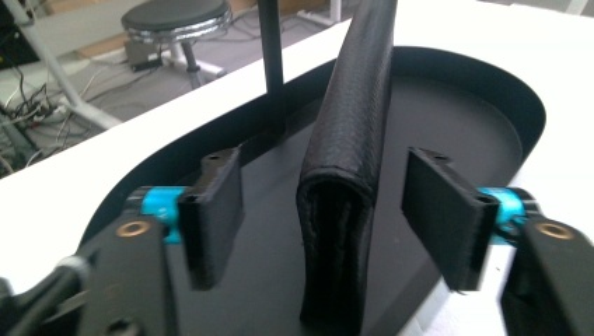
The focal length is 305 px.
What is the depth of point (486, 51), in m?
0.317
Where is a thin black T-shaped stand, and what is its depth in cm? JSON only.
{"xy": [270, 47], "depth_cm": 18.4}
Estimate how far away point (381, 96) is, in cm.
9.4
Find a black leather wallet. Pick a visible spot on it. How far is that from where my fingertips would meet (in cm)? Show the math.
Where the fingertips would meet: pixel (323, 188), depth ≈ 11.4 cm
Black leather wallet: pixel (346, 140), depth ≈ 6.6 cm
Ahead = object depth - fingertip depth = 6.6 - 11.4 = -4.8 cm
Right of the fingertips ≈ 0.1 cm
Down from the fingertips ≈ -1.3 cm
Straight-line distance = √(ahead² + right² + down²) = √((-4.8)² + 0.1² + (-1.3)²) = 5.0 cm
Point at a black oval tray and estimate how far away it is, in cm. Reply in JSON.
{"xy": [492, 118], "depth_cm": 22.7}
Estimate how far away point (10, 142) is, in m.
1.157
